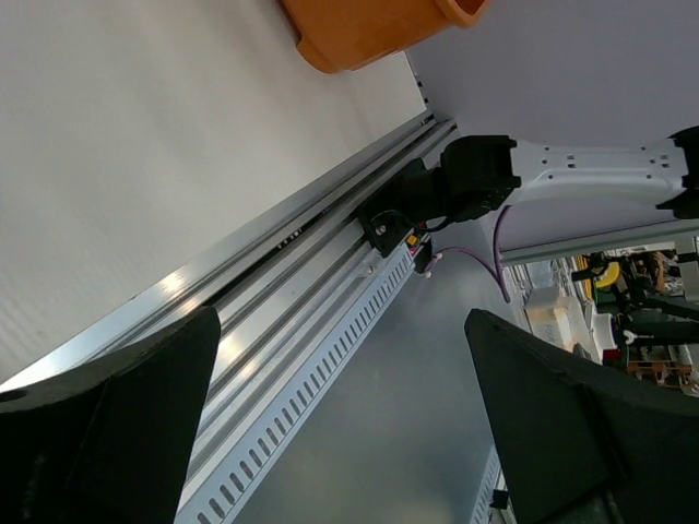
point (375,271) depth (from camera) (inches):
19.6
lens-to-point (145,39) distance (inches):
12.4
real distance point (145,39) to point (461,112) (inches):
23.6
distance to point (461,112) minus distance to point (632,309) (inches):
-20.1
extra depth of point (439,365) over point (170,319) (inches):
11.3
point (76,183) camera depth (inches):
10.3
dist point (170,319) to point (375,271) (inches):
10.0
